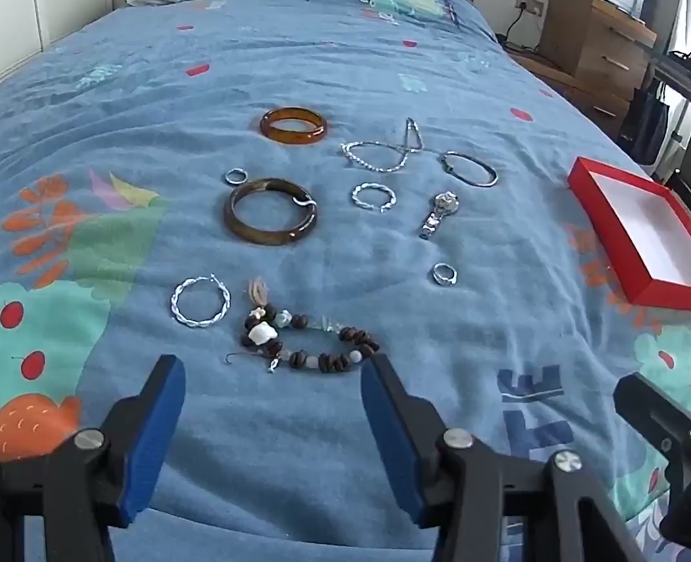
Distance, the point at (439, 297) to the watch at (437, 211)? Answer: roughly 0.105 m
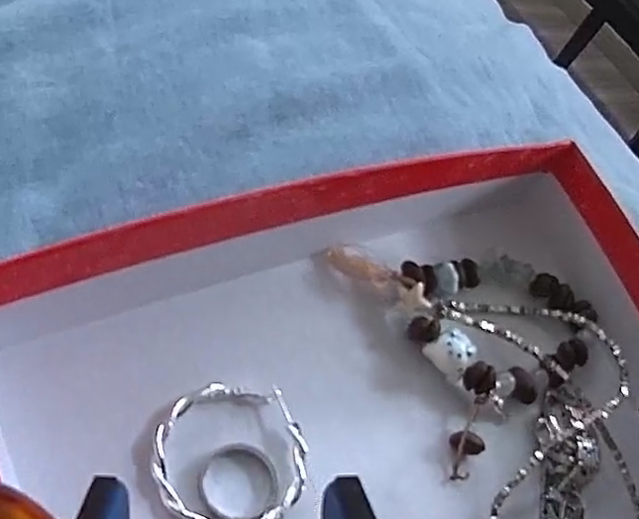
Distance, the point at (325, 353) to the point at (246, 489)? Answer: roughly 0.046 m
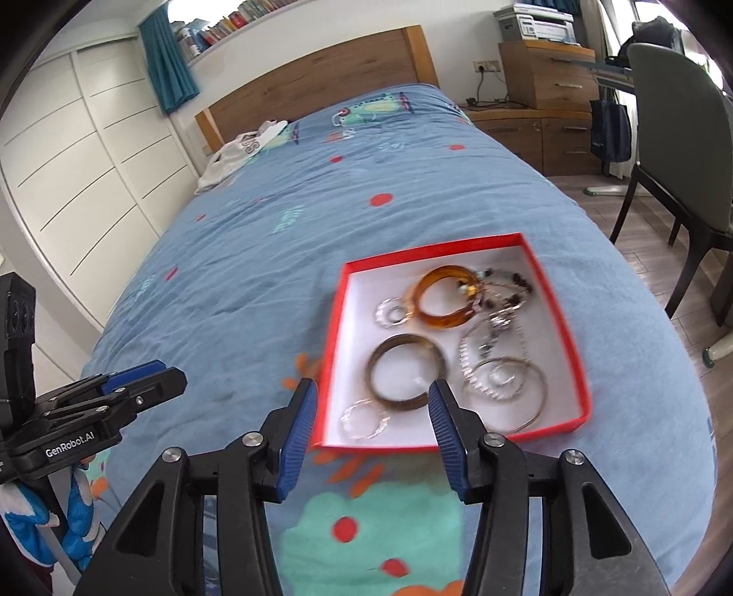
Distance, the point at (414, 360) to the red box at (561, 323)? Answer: roughly 0.136 m
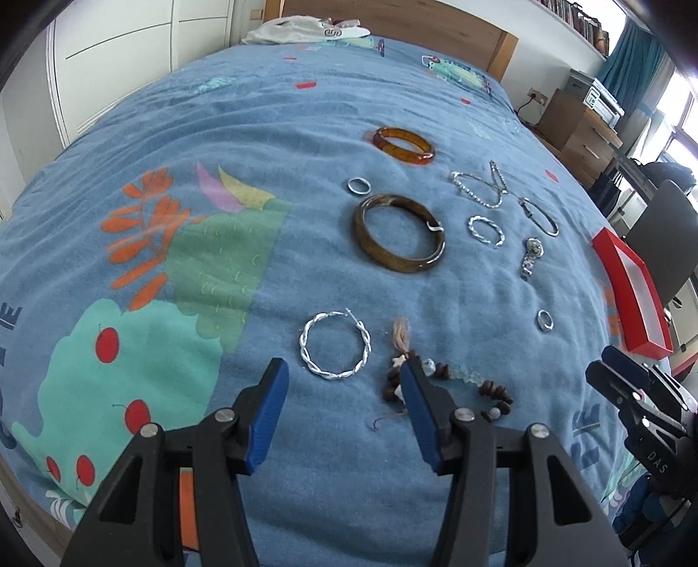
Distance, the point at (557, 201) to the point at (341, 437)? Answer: roughly 0.492 m
